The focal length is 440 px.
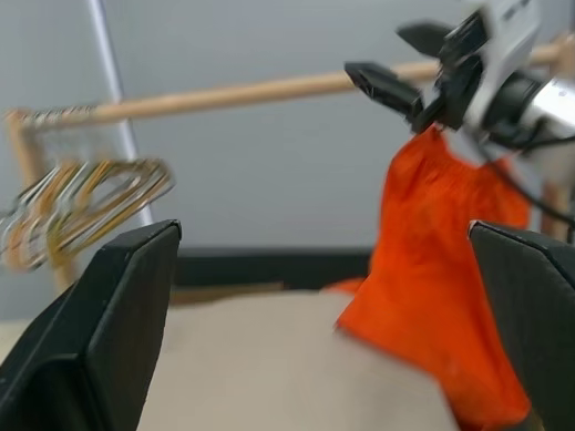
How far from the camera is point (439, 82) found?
344 mm

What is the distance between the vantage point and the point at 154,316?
0.270 feet

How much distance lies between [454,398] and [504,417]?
0.190ft

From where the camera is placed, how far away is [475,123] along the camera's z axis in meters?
0.34

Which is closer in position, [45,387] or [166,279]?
[45,387]

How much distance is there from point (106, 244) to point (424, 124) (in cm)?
34.2

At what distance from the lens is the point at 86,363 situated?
6.1cm

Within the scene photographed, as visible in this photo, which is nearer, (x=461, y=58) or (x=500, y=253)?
(x=500, y=253)

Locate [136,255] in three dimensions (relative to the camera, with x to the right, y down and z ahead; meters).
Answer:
(-0.027, 0.007, 0.078)

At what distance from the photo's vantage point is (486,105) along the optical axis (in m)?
0.33

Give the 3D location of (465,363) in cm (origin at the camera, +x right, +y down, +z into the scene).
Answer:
(19.4, 16.2, 47.4)

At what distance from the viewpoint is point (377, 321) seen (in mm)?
532

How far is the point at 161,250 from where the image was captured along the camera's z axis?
0.287 ft

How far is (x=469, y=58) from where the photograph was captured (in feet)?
1.04

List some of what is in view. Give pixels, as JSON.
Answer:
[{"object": "wooden rail", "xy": [263, 88]}, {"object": "bunched hangers", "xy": [73, 202]}]

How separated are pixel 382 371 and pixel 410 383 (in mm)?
34

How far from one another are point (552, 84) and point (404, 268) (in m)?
0.30

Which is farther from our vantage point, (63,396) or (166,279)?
(166,279)
